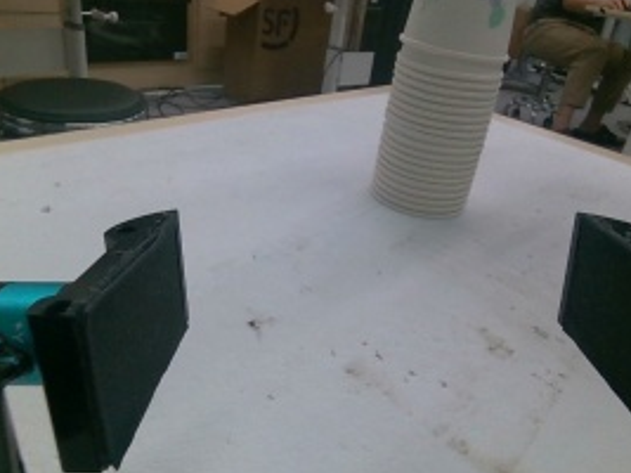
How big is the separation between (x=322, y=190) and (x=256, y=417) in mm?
216

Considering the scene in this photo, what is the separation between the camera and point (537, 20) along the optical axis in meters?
2.73

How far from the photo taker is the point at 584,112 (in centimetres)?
277.3

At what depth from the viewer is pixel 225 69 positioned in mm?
2796

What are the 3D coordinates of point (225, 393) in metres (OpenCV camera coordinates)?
(-0.035, 0.061, 0.200)

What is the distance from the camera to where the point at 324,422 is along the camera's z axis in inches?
7.61

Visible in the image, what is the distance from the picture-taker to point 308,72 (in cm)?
277.2

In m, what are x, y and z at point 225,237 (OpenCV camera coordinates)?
(-0.052, 0.001, 0.303)

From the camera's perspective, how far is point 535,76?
3353 millimetres

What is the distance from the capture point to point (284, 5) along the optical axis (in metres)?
2.52

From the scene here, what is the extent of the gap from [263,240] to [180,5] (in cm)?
268.9

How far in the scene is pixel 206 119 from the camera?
0.49 metres

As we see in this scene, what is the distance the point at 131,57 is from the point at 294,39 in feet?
2.69

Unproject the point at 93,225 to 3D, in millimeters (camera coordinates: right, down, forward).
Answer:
(-126, -6, 294)

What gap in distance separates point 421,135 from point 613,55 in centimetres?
275.9

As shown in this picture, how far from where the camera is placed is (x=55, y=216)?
0.982ft

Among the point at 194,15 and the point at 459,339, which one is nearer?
the point at 459,339

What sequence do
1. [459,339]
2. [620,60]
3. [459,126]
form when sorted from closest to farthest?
[459,339], [459,126], [620,60]

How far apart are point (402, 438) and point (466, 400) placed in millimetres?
38

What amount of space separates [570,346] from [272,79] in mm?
2597

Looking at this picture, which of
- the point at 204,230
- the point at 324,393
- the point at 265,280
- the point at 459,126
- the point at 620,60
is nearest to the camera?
the point at 324,393

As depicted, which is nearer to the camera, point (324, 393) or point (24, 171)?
point (324, 393)
